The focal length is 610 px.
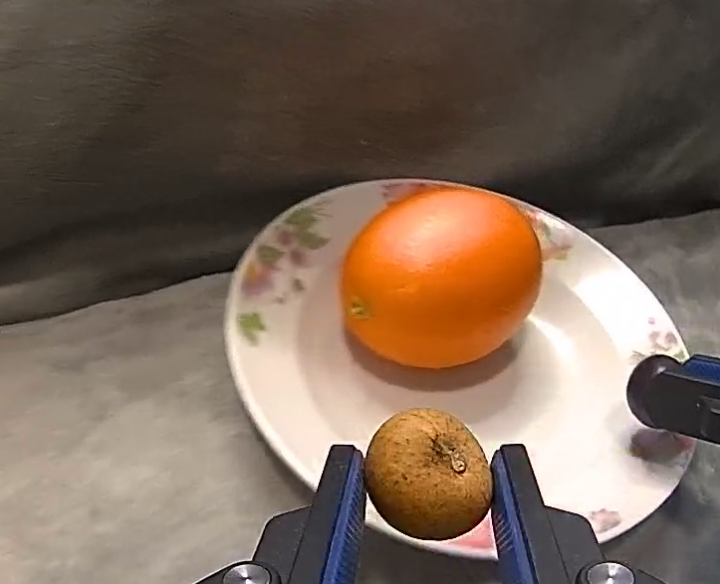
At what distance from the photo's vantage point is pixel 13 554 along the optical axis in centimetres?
15.4

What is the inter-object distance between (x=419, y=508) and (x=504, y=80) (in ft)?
0.660

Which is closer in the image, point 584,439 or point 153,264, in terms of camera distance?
point 584,439

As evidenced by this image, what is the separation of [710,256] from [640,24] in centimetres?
16.2

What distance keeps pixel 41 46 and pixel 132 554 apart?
156mm

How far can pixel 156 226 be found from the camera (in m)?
0.237

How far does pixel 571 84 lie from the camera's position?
26.4 cm

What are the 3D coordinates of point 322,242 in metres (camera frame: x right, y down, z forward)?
(-0.016, -0.020, 0.249)

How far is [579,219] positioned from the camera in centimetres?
34.0

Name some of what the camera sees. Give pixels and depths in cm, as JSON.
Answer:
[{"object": "white floral plate", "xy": [282, 382], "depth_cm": 19.6}, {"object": "large orange", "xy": [441, 275], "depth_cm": 19.6}, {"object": "small brown fruit", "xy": [428, 474], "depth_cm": 11.0}]

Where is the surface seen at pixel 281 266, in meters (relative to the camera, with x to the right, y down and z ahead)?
(-0.030, -0.010, 0.232)

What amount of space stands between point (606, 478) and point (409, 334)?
85 millimetres

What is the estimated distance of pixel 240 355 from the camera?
0.627ft

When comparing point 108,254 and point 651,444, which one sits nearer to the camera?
point 651,444

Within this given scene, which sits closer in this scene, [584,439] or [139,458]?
[139,458]

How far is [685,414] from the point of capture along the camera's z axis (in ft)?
0.537

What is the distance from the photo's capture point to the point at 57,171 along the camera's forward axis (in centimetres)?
19.1

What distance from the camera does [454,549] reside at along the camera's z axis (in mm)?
155
